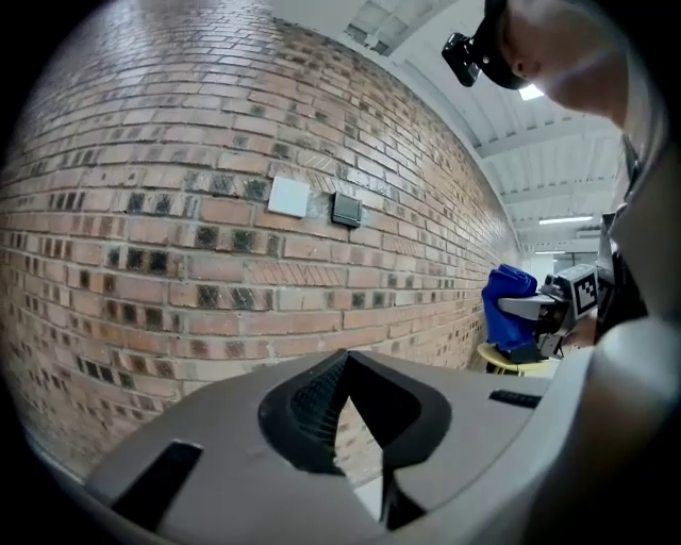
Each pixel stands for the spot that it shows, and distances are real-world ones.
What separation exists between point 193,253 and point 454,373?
42.7 cm

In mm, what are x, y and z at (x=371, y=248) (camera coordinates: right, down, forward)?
(89, -69, 484)

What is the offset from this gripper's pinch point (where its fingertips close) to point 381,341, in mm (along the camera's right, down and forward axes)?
(123, 185, 403)

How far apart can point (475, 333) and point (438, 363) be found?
626mm

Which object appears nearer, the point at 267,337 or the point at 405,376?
the point at 405,376

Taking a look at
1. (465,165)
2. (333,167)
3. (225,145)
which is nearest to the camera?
(225,145)

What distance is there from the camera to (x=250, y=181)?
1.025 feet

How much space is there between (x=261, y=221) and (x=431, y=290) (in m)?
0.69

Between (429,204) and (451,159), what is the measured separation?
1.952 ft

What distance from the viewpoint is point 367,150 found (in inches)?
18.67

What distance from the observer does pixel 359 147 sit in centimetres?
45.6

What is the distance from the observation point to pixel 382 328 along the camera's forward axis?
512 millimetres

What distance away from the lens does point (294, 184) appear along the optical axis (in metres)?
0.35

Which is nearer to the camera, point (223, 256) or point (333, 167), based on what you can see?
point (223, 256)

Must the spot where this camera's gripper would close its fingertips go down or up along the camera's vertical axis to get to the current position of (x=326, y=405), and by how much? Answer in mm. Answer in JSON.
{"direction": "down", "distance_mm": 23}

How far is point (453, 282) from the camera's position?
773 mm

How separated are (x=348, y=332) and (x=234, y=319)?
0.30 m

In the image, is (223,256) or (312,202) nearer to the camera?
(223,256)

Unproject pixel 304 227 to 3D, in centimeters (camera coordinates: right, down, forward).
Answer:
(-9.3, -10.8, 38.0)

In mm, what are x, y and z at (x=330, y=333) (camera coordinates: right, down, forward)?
(-34, 170, 419)

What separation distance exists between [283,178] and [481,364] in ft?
7.66

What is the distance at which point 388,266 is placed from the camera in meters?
0.52

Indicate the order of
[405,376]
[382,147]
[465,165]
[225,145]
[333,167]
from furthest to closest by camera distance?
[465,165] > [382,147] > [333,167] > [225,145] > [405,376]

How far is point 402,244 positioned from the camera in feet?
1.82

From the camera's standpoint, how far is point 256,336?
0.33m

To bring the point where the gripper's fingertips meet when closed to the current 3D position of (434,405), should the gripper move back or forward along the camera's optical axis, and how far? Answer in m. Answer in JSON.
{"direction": "back", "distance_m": 0.064}

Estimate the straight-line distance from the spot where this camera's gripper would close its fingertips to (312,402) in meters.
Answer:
0.05
